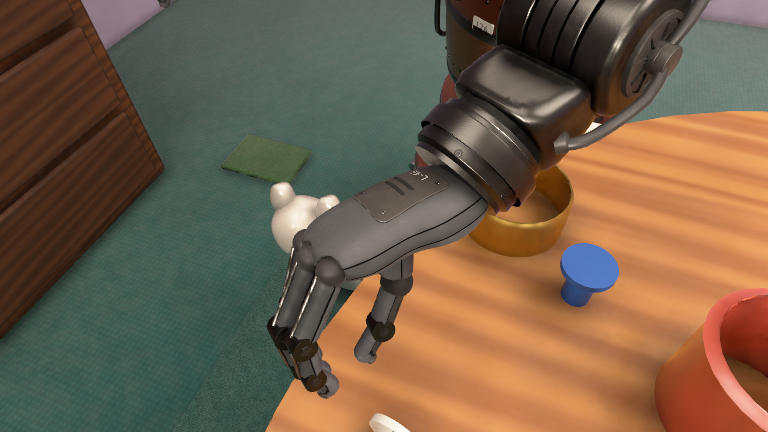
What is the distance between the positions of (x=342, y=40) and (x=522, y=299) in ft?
6.425

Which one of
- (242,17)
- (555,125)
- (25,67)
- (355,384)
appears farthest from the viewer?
(242,17)

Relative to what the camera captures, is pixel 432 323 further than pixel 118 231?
No

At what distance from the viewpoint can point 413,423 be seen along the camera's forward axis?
35.6 cm

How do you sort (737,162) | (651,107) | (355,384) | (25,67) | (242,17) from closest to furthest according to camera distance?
(355,384) → (737,162) → (25,67) → (651,107) → (242,17)

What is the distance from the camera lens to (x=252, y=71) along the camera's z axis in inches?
79.28

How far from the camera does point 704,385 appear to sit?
0.992ft

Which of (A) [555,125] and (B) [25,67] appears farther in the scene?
(B) [25,67]

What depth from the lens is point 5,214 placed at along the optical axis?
1141mm

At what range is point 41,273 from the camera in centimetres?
126.8

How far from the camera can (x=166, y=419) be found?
1098 mm

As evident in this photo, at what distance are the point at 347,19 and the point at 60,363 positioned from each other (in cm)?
179.6

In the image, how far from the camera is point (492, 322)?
408 mm

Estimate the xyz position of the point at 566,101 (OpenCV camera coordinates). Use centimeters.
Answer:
(8.2, -5.2, 21.9)

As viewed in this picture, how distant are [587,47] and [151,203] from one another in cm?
155.8

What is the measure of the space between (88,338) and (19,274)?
230 millimetres

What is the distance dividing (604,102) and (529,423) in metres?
0.240

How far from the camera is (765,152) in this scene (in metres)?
0.535

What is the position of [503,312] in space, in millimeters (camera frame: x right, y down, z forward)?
(102, 82, 414)

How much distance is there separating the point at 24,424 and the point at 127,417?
0.758 feet

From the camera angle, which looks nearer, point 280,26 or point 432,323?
point 432,323

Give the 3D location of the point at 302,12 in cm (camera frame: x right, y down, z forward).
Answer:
(-39.2, -97.9, 233.7)

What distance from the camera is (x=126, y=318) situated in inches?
49.98
